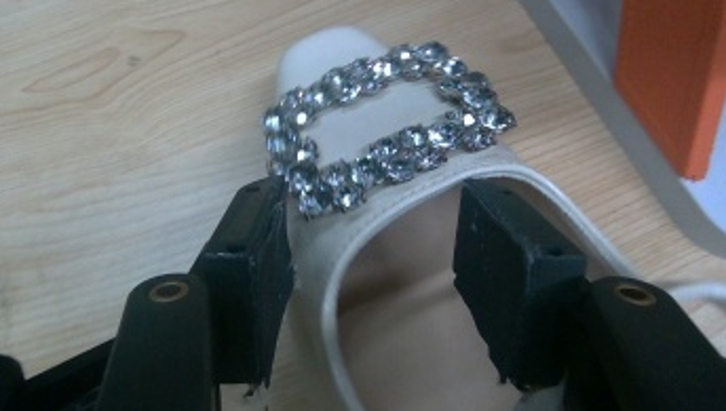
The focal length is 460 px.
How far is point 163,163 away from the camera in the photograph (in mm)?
151

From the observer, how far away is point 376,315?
13.6 centimetres

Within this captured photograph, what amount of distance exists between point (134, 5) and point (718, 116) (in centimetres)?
19.8

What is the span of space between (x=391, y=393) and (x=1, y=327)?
11.9 centimetres

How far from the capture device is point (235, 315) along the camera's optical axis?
0.242ft

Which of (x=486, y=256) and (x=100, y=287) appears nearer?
(x=486, y=256)

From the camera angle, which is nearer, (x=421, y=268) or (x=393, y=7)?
(x=421, y=268)

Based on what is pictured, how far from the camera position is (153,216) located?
0.145 m

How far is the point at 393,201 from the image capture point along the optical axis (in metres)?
0.095

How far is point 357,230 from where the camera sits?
0.087 meters

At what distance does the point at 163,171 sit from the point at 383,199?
90 mm

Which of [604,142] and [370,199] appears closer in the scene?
[370,199]

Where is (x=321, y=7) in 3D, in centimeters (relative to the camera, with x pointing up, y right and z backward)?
(7.6, -1.6, -17.4)

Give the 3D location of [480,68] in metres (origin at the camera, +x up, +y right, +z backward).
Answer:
(0.049, 0.042, -0.166)

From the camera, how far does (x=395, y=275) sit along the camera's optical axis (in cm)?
14.0

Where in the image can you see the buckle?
(391, 123)

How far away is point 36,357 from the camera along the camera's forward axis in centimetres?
12.9
